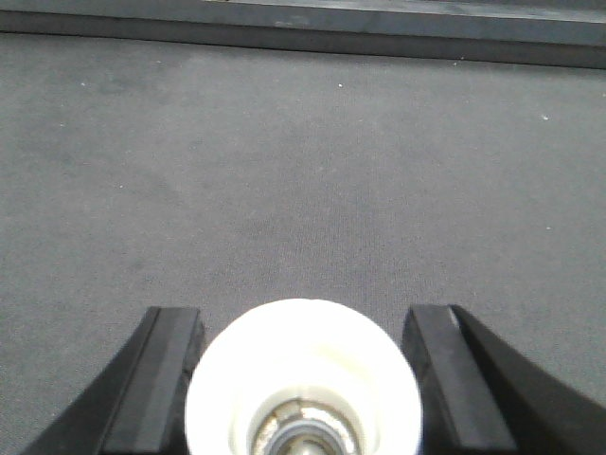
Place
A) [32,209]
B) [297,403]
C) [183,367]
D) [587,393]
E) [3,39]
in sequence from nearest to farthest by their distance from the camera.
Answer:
[183,367] < [297,403] < [587,393] < [32,209] < [3,39]

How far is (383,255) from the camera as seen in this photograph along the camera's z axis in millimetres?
502

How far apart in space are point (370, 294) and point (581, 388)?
0.697 ft

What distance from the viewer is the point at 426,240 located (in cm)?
51.9

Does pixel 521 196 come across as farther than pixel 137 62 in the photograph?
No

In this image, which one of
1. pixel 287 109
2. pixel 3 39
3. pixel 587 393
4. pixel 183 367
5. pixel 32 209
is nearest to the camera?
pixel 183 367

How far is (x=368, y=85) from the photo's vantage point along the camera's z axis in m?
0.735

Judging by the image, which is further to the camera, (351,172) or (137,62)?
(137,62)

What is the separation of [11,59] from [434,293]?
0.749 m

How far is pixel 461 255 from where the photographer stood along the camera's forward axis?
502 mm

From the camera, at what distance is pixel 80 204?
54.7 centimetres

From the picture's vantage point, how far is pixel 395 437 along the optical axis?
9.0cm

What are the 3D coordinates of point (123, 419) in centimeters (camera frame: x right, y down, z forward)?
(-2.9, 3.4, 7.7)

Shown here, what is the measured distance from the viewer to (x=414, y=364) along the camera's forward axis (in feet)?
0.332

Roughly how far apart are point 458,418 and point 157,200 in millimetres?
516

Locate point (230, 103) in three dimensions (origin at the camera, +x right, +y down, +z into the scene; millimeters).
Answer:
(-107, -161, 694)

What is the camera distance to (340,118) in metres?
0.676

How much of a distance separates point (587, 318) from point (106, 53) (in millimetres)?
778

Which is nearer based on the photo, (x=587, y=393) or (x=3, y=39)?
(x=587, y=393)

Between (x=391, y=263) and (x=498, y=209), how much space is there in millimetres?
160

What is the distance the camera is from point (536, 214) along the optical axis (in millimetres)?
549

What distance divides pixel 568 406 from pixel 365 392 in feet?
0.153

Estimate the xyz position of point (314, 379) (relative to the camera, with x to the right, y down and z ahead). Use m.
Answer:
(0.003, 0.041, 0.115)
